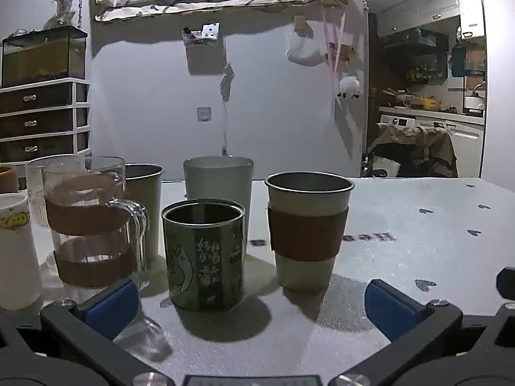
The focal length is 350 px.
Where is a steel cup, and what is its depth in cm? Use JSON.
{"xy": [142, 188], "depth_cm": 34.2}
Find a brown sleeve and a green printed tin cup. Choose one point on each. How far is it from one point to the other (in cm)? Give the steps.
Brown sleeve: pixel (309, 229), depth ≈ 30.3 cm
Green printed tin cup: pixel (204, 254), depth ≈ 28.0 cm
Difference across the image ≈ 9.2 cm
Depth difference = 30.3 - 28.0 = 2.3 cm
Total distance = √(difference across the image² + depth difference²) = √(9.2² + 2.3²) = 9.5 cm
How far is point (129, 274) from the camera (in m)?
0.28
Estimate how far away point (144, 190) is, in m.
0.34
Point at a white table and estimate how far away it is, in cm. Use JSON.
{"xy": [436, 234], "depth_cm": 46.1}
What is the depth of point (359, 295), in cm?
32.1
